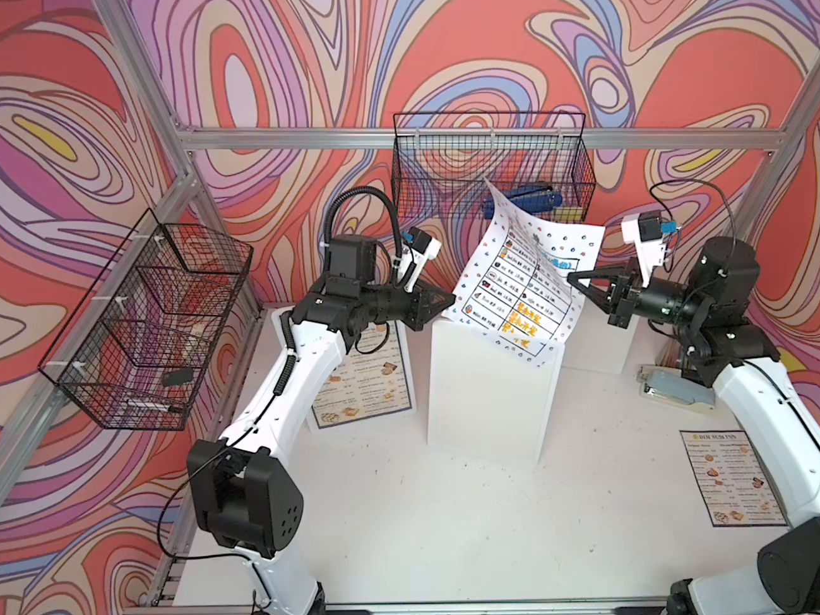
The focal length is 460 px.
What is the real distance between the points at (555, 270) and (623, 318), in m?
0.121
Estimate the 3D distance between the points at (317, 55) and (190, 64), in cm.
22.4
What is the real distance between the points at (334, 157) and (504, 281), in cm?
47.3
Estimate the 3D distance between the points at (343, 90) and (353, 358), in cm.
50.5
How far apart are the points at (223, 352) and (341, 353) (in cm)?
67.1
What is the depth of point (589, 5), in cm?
77.8
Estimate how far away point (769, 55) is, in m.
0.812
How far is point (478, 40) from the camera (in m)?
0.817
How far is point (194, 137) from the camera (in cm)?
89.5
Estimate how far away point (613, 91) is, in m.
0.875
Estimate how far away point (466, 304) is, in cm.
78.1
